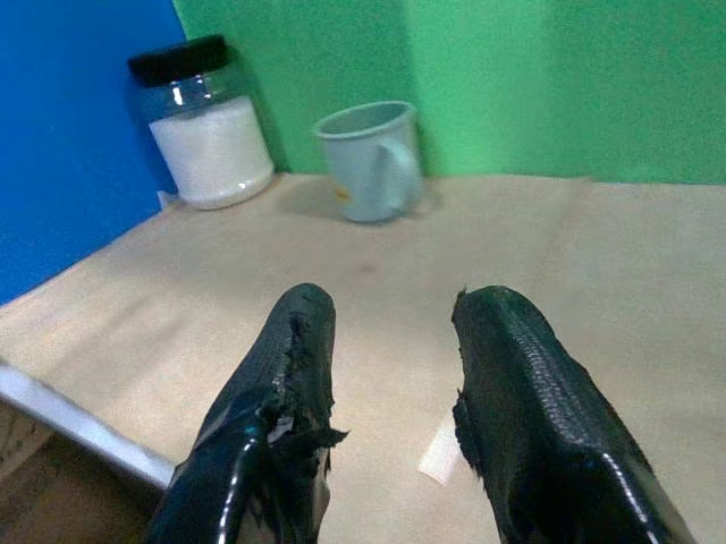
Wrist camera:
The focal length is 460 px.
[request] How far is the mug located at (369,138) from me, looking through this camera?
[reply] ~0.349 m
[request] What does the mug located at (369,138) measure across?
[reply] ~0.071 m
